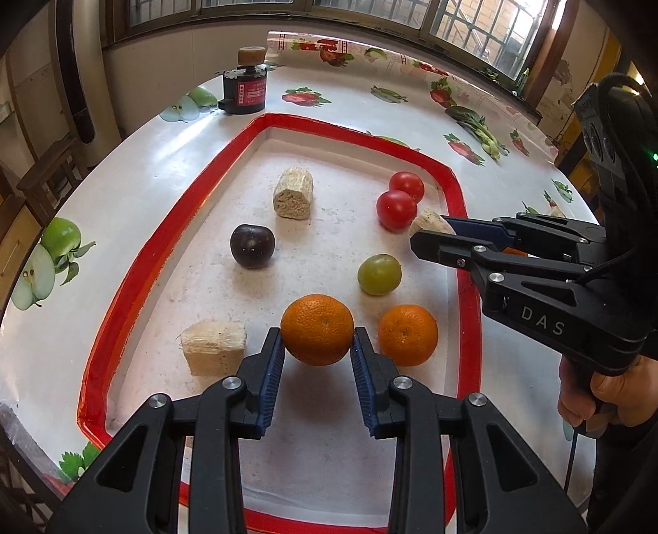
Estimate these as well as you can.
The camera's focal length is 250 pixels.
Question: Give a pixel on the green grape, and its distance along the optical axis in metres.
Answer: (379, 274), 0.147 metres

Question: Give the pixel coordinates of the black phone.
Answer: not in this picture

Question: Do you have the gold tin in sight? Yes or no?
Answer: no

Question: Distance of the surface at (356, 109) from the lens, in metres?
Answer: 0.325

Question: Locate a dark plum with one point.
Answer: (252, 245)

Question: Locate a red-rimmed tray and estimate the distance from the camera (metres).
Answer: (263, 123), 0.221 metres

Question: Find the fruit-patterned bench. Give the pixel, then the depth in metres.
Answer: (136, 181), 0.184 metres

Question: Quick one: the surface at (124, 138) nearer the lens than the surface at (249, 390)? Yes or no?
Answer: no

